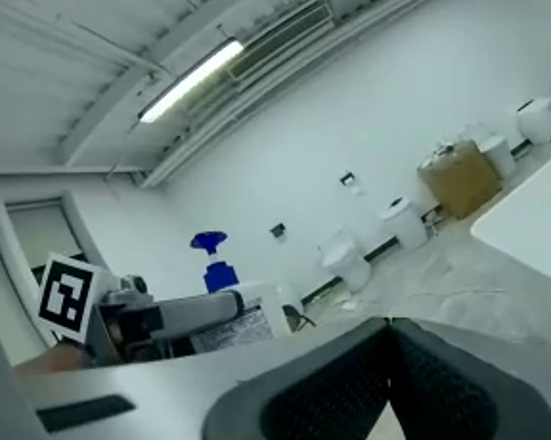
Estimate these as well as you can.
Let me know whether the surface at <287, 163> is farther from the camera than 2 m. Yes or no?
Yes.
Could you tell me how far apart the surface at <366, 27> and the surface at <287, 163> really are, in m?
2.05
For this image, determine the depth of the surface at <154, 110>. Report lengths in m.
2.72
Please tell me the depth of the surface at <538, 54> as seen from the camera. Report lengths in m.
2.36
